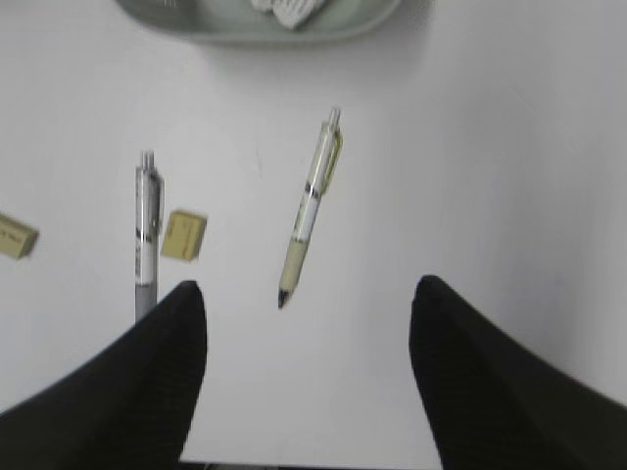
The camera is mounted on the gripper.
Suppose you drive the end effector forward by 30cm. Would you still come up short of the pen at pixel 329,141?
a: No b: Yes
Answer: a
right shift needed to reach the eraser at pixel 186,225?
a: Yes b: No
Answer: b
Does the ray from the fingers go within 4.7cm of the pen at pixel 329,141?
a: No b: Yes
Answer: b
What distance separates the eraser at pixel 186,225 from the camera?
a: 53.7cm b: 19.2cm c: 32.1cm d: 89.7cm
Answer: c
